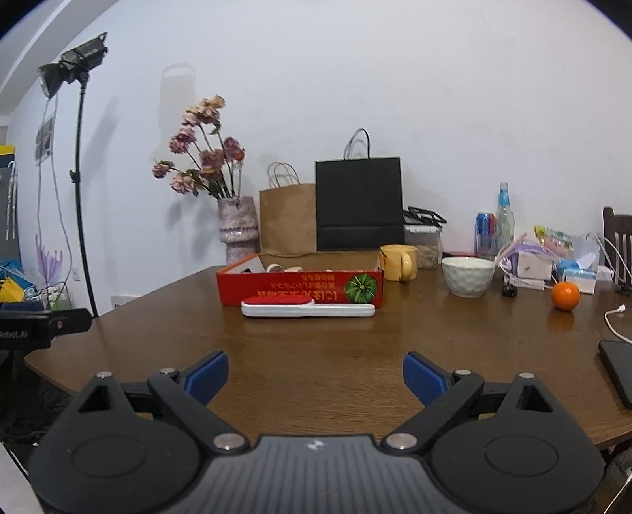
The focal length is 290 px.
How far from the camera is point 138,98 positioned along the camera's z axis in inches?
39.69

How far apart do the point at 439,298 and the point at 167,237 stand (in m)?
1.099

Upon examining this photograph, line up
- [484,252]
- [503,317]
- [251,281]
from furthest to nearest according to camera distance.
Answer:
[484,252] → [251,281] → [503,317]

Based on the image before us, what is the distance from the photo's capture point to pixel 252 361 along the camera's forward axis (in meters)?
0.378

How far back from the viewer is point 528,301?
504 millimetres

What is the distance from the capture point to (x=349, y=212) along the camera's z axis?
2.746ft

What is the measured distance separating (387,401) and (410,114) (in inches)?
34.83

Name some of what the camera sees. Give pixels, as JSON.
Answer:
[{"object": "black phone", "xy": [619, 370]}, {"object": "dark wooden chair", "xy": [619, 241]}]

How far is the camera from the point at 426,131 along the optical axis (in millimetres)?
809

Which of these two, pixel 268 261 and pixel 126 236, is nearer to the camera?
pixel 268 261

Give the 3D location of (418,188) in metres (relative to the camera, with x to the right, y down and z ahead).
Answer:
(0.325, -0.312, 0.870)

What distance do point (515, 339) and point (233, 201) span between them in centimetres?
85.9

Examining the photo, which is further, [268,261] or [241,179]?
[241,179]

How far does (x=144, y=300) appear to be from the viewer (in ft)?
2.243

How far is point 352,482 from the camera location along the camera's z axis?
0.143 feet

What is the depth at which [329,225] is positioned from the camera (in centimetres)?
86.4

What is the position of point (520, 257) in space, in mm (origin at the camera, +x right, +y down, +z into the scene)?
(488, -66, 585)

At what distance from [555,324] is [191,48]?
1560 millimetres
